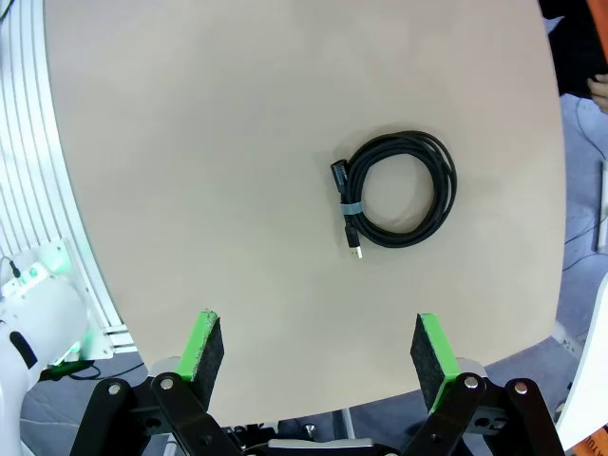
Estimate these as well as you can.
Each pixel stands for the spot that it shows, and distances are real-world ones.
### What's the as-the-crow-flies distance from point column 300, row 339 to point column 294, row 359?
32 mm

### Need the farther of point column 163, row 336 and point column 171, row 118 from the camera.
Point column 163, row 336

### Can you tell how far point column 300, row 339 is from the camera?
402 mm

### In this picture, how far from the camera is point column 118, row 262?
359 mm

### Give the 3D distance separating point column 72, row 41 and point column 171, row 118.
164 mm

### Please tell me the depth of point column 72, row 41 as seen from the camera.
278 mm

